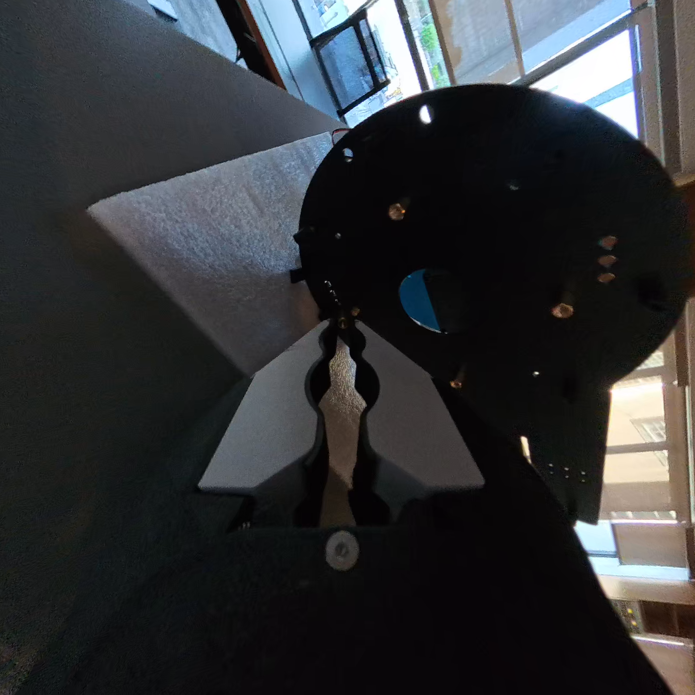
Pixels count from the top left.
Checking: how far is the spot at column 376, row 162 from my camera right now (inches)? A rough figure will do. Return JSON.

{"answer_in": 4}

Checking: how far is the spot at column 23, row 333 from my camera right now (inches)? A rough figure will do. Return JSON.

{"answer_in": 3}

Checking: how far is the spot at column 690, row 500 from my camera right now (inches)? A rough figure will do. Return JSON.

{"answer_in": 148}

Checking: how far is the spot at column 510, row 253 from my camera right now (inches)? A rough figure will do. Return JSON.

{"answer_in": 4}

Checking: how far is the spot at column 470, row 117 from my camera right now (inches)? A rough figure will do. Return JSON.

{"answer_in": 3}

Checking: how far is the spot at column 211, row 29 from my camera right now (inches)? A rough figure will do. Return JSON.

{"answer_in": 80}

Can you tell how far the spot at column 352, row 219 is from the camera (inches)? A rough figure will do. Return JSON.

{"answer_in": 5}

